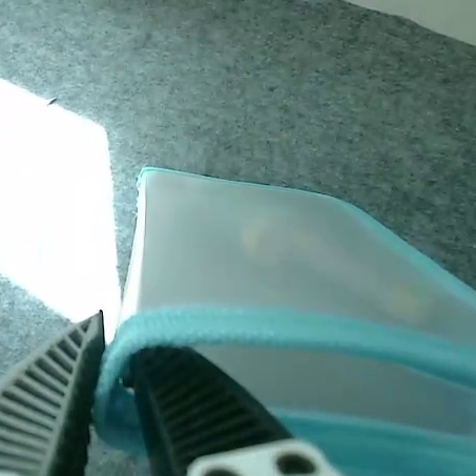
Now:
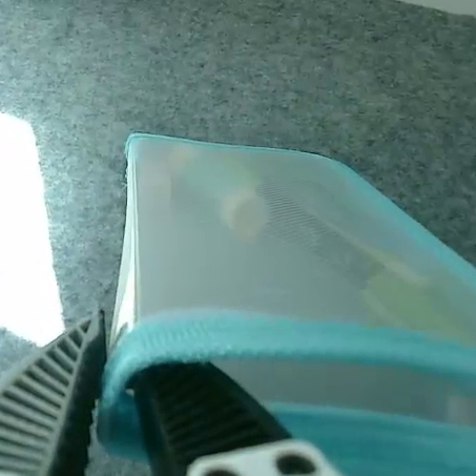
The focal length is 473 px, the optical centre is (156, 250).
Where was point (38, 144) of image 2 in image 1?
[110, 149]
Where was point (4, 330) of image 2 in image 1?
[67, 322]
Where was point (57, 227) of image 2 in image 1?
[122, 230]
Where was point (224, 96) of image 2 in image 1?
[291, 121]
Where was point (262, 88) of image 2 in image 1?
[328, 118]
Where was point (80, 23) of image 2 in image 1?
[158, 35]
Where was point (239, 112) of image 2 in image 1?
[304, 139]
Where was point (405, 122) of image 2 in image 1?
[466, 167]
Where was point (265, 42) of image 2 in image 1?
[336, 72]
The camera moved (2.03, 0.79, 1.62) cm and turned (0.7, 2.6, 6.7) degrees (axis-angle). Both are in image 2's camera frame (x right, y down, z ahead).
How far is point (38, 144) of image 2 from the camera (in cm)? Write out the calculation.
Same point in image 1: (110, 149)
Lens distortion: small
With the camera's turn undone = (110, 149) rotated by (-0.7, -2.6, -6.7) degrees = (77, 162)
Parallax in x = 77 − 38 = 39 px
Pixels from centre = 77 − 156 = -79 px
Depth = (focal length × move right − pixels from centre × move ahead) / parallax = (473 × 2.03 − (-79) × 1.62) / 39 = (960.19 − (-127.98)) / 39 = 1088.17 / 39 = 27.9 cm
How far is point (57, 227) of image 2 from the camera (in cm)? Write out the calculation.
Same point in image 1: (122, 230)
Lens distortion: small
With the camera's turn undone = (122, 230) rotated by (-0.7, -2.6, -6.7) degrees = (99, 241)
Parallax in x = 99 − 57 = 42 px
Pixels from centre = 99 − 156 = -57 px
Depth = (focal length × move right − pixels from centre × move ahead) / parallax = (473 × 2.03 − (-57) × 1.62) / 42 = (960.19 − (-92.34)) / 42 = 1052.53 / 42 = 25.1 cm
